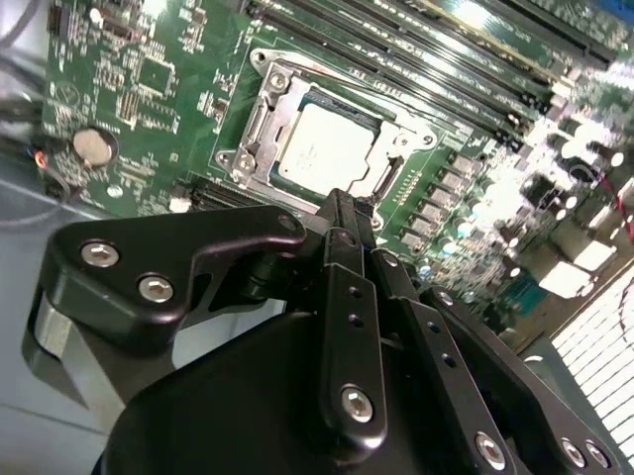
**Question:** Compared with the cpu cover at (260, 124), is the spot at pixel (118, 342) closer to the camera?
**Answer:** Yes.

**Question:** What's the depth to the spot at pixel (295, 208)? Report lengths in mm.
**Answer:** 229 millimetres.

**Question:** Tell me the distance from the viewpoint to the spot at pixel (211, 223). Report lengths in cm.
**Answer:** 9.5 centimetres.

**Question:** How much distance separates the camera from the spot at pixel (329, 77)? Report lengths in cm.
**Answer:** 19.0 centimetres.

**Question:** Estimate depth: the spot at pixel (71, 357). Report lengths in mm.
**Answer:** 71 millimetres.

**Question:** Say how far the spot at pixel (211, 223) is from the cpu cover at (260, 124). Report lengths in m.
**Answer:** 0.116 metres.

